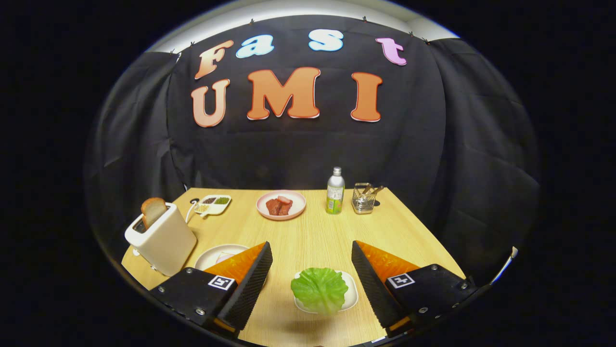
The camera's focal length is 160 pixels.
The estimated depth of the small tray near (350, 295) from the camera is 25.3 centimetres.
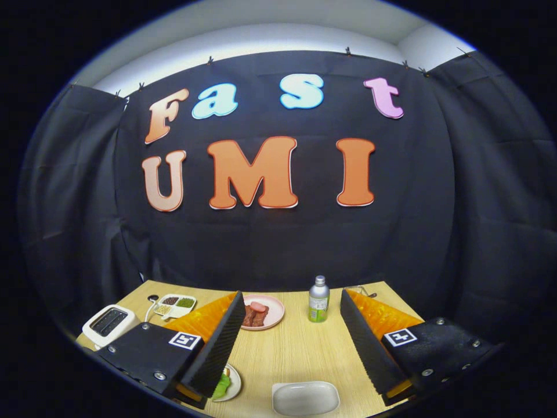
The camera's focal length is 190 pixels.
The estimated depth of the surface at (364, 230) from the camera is 71.4 centimetres.
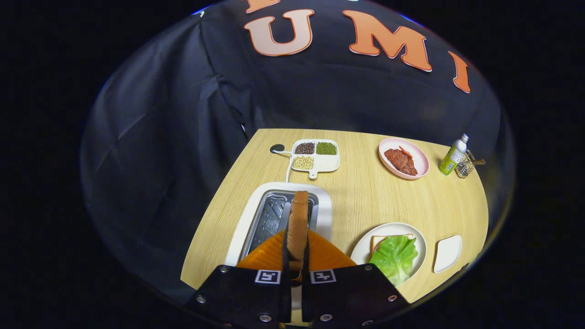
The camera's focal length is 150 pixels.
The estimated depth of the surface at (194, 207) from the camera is 73.5 centimetres.
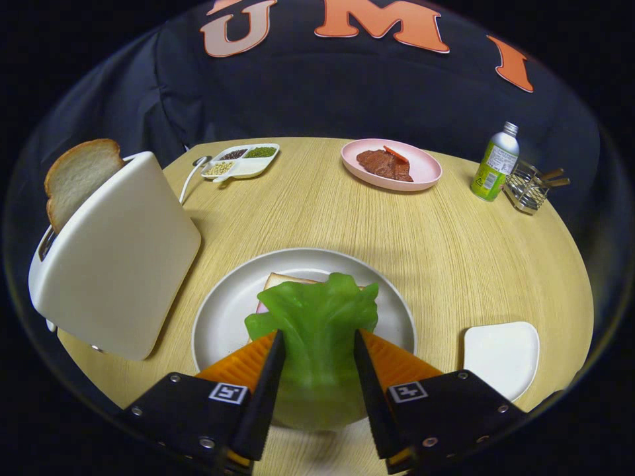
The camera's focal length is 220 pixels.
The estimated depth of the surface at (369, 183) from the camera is 37.7 centimetres.
